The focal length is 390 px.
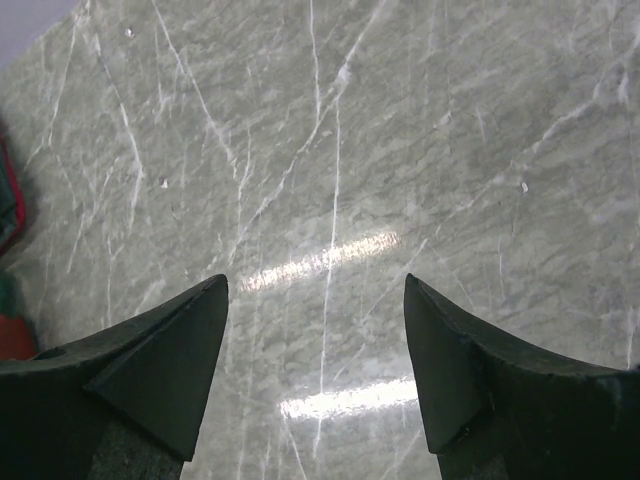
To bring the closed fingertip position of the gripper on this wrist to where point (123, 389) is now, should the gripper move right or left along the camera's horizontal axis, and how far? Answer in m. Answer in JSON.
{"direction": "left", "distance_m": 0.035}

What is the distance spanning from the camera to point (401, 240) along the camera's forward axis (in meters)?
0.334

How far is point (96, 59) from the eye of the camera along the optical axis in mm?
497

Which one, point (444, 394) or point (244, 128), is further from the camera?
point (244, 128)

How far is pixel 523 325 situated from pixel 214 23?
1.386ft

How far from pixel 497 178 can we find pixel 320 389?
0.238 m

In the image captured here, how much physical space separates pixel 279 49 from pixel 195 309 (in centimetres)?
34.4

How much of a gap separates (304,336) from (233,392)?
0.337 ft

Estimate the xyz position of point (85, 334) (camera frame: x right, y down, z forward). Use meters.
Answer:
(-0.305, 0.121, 0.490)

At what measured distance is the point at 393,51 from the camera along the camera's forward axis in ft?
1.123

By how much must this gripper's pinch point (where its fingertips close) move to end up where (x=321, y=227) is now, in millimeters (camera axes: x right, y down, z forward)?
(-1, -28, 215)

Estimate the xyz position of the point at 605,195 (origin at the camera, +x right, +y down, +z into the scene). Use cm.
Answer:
(19.7, -3.0, 27.7)

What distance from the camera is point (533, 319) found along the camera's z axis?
0.959 ft

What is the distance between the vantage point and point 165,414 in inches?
3.74

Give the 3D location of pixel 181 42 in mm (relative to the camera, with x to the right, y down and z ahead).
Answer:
(-165, -221, 441)

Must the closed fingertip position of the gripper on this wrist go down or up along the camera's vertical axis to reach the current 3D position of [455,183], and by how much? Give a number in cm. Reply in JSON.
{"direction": "up", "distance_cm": 6.2}

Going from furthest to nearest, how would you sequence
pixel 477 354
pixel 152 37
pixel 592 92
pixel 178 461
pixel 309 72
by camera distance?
pixel 152 37 > pixel 309 72 > pixel 592 92 > pixel 178 461 > pixel 477 354

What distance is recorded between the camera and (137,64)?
18.41 inches

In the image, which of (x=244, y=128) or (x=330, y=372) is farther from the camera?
(x=244, y=128)

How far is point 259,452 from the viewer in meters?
0.384

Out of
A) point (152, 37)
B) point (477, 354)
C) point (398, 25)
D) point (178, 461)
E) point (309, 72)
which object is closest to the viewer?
point (477, 354)

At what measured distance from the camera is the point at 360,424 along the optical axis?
344 mm

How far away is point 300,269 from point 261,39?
0.237 metres

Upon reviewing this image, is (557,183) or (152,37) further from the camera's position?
(152,37)

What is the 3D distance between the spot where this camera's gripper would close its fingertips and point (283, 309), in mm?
237

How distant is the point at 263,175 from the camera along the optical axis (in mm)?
392

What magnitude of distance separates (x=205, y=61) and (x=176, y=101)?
56 millimetres
